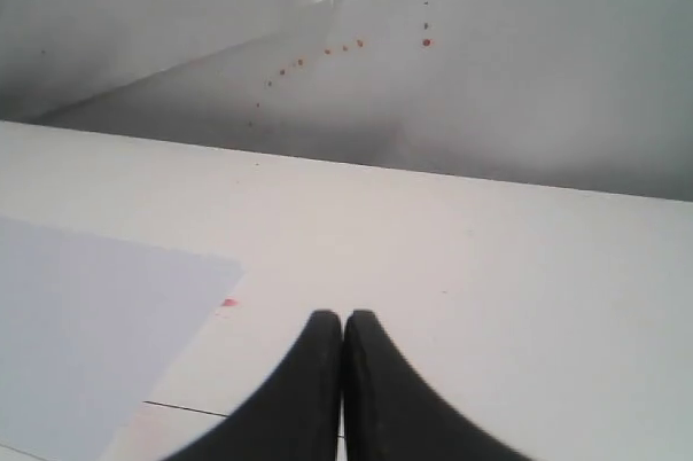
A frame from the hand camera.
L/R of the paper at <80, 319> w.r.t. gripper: Left
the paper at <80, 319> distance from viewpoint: 437 mm
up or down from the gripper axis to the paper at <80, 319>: Down
